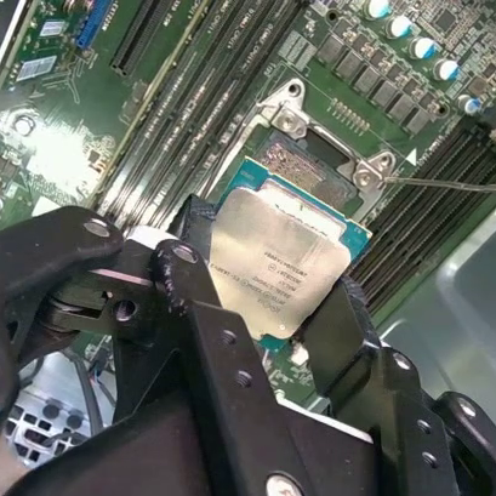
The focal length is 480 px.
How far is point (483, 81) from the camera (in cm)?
21.4
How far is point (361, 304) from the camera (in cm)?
14.3
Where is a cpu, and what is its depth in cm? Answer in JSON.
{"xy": [280, 257], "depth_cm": 14.4}
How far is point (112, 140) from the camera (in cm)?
22.5
